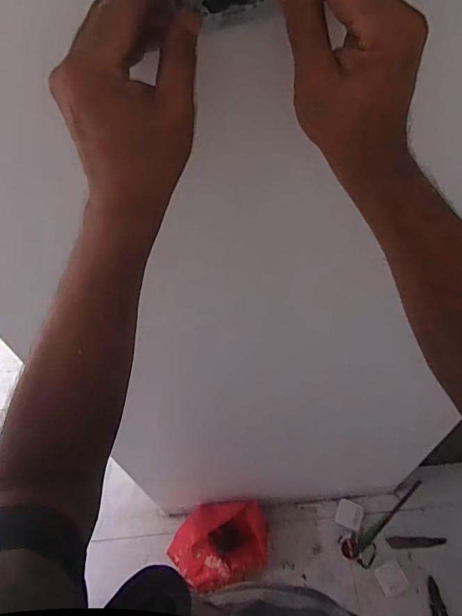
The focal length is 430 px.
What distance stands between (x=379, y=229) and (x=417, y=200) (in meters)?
0.029

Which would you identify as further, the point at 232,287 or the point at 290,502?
the point at 290,502

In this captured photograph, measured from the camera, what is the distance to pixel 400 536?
4.438 feet

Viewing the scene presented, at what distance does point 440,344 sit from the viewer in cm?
30.8

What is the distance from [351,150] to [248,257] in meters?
0.962

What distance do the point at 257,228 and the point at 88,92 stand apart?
3.284 feet

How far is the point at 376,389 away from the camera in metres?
1.332

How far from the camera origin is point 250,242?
1.217m

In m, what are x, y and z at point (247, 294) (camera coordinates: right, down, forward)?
(0.047, -0.039, 1.258)

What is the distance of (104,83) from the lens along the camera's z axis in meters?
0.222

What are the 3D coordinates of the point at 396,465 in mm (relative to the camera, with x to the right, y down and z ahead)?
(513, 490, 1346)

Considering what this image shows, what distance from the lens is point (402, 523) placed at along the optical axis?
1.368 m

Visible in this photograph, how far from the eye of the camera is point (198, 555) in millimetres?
1213

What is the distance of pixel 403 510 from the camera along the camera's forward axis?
1.380 m

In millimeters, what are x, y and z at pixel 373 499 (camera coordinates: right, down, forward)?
(452, 606, 1370)

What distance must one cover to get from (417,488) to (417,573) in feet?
0.782

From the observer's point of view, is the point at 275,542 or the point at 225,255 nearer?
the point at 225,255

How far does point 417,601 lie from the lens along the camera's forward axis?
1274 mm

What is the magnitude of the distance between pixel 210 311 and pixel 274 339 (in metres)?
0.209

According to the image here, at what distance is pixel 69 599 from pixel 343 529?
1.270 meters
